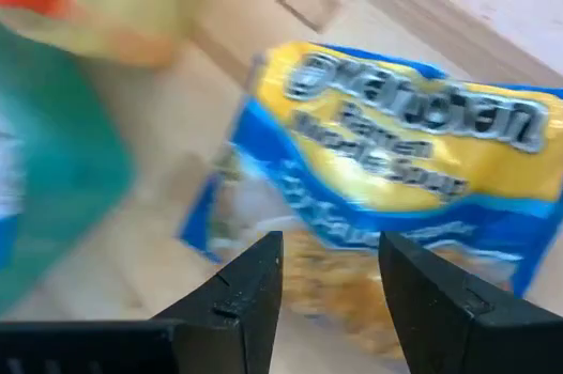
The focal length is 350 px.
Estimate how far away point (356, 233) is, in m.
0.118
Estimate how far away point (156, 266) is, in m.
0.197
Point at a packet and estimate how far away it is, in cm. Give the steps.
Pixel: (378, 145)
Edge pixels: (252, 83), (547, 247)
Apparent size = sqrt((547 - 252)^2 + (247 - 83)^2) = 338 px
Actual size ≈ 11.9 cm
Depth = focal length * actual size / apparent size = 350 * 11.9 / 338 = 12.3 cm
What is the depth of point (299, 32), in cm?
16.8
